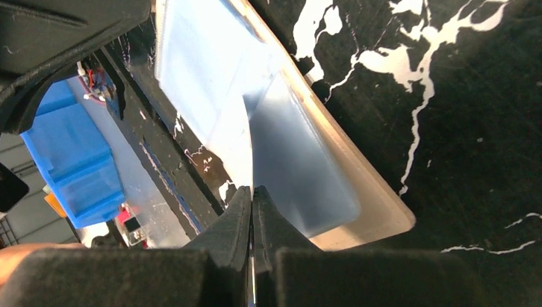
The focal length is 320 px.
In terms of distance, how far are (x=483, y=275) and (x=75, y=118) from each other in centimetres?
65.0

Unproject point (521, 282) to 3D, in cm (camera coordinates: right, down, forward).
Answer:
(7.2, 3.7, 9.6)

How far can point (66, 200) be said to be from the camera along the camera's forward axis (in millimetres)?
572

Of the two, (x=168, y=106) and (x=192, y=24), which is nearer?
(x=192, y=24)

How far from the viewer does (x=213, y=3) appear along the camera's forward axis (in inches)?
5.16

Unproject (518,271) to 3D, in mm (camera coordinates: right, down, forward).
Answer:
(71, 34, 96)

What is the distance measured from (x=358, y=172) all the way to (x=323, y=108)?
0.026 m

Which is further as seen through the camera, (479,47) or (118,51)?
(118,51)

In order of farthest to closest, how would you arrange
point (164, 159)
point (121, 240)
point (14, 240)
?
point (14, 240)
point (121, 240)
point (164, 159)

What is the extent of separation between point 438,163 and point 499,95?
2.6 centimetres

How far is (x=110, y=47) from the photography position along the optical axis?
321 millimetres

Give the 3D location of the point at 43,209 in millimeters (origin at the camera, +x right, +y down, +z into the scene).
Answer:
(-1442, 355, 1975)

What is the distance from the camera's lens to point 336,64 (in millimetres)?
111

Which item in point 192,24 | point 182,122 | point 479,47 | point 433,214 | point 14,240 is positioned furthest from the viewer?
point 14,240

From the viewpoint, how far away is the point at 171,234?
1.551ft

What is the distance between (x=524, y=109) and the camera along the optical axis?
0.076m

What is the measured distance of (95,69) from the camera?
371mm

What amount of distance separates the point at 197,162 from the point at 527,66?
0.218 meters

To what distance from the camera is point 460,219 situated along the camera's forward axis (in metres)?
0.102

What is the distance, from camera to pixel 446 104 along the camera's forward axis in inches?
3.52

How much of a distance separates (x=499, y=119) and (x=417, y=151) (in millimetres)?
25

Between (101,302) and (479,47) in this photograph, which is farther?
(479,47)

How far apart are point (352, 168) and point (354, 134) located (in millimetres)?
12
